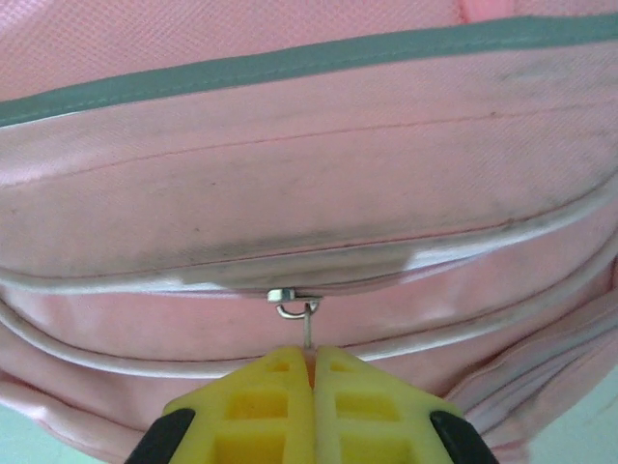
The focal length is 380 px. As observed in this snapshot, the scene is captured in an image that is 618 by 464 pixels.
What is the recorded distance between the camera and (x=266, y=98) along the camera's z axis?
99 mm

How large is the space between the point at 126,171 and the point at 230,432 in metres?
0.075

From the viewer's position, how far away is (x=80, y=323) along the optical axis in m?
0.127

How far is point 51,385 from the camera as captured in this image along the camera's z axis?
13.6cm

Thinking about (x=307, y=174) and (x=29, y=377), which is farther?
(x=29, y=377)

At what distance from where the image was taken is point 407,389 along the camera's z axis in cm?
7.1

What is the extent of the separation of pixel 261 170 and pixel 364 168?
0.090ft

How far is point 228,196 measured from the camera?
4.03 inches

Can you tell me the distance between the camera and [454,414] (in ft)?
0.208

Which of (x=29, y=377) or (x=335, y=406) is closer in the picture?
(x=335, y=406)

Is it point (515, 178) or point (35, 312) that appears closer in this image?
point (515, 178)

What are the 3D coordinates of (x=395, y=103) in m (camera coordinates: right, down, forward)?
(0.023, -0.033, 0.099)

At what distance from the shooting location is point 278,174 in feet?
0.330

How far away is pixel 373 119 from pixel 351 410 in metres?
0.069

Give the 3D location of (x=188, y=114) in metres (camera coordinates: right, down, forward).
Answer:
(-0.031, -0.031, 0.100)

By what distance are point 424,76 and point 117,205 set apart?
3.55 inches

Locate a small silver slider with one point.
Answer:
(281, 295)

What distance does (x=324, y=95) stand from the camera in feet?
0.324
